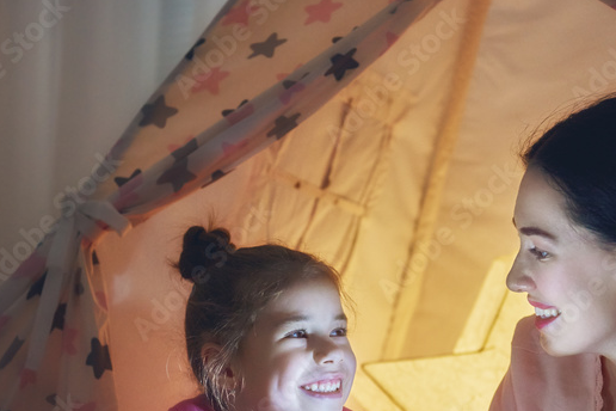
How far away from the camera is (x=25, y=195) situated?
2.64 m

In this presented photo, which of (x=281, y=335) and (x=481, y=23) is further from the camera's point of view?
(x=481, y=23)

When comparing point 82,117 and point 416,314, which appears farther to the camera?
point 82,117

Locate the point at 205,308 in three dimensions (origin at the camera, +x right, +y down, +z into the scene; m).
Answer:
(-0.15, 0.15, 1.41)

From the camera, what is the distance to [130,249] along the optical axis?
153 cm

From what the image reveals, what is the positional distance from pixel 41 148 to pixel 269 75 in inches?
55.6

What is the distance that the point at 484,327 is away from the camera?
1.88m

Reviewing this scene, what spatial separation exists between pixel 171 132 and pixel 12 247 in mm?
1369

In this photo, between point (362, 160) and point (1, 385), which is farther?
point (362, 160)

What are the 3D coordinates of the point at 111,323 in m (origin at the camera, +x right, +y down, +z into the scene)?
(-0.31, 0.19, 1.51)

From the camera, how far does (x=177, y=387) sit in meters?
1.58

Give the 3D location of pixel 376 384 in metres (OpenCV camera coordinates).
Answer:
(0.13, 0.34, 1.79)

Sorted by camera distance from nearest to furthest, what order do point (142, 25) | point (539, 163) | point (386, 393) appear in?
point (539, 163), point (386, 393), point (142, 25)

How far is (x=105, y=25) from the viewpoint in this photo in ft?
8.73

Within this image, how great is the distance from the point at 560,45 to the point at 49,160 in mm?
1435

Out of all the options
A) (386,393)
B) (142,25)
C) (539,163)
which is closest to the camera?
(539,163)

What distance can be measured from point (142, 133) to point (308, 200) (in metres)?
0.48

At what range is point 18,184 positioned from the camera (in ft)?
8.68

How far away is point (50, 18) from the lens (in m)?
2.73

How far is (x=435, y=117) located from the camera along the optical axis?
2.02 meters

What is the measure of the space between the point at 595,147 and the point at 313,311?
0.44 m

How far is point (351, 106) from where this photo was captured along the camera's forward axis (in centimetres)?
184

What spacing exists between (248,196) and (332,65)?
0.43 meters
